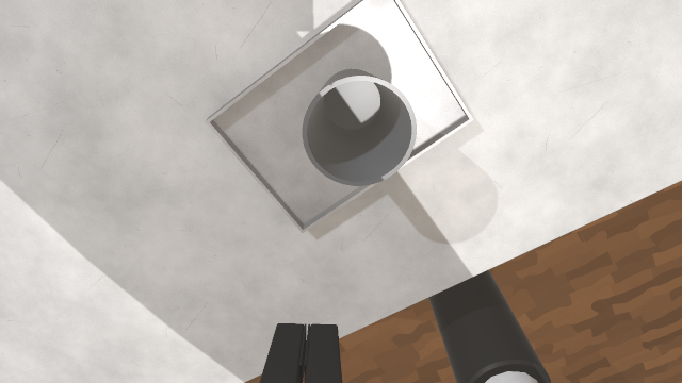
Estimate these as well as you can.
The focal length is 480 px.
<question>distance camera the tray located at (298, 77)
No need to be exact.</question>
<answer>About 0.37 m.</answer>
<question>distance camera the cup located at (358, 129)
No need to be exact.</question>
<answer>About 0.38 m.</answer>
<question>distance camera the point at (535, 187)
No need to be exact.</question>
<answer>About 0.41 m.</answer>
<question>distance camera the point at (204, 121)
No need to be exact.</question>
<answer>About 0.38 m.</answer>
